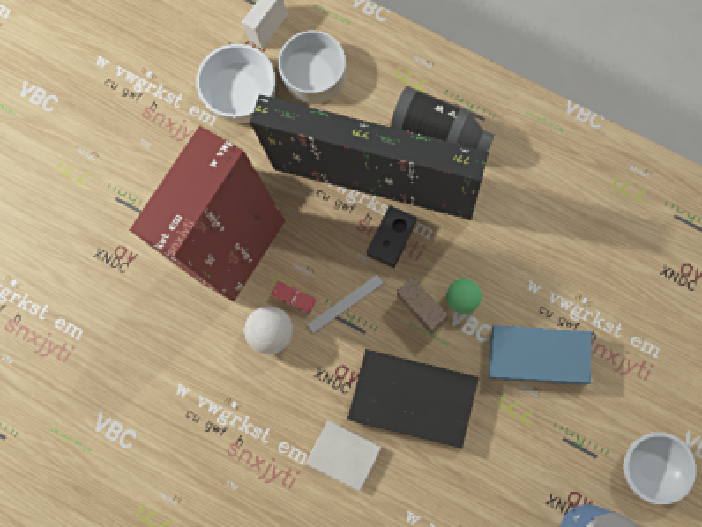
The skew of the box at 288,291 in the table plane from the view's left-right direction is 26 deg.
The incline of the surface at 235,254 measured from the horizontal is 90 deg.
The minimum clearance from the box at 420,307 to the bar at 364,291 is 1.0in.
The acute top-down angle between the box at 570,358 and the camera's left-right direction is 5 deg.
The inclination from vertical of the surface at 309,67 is 90 deg.
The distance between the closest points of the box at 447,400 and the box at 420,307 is 1.5in.
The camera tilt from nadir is 15 deg.
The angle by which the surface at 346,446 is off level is 0 deg.
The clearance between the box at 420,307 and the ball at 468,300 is 0.4in.
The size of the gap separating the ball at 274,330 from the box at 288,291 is 0.6in.
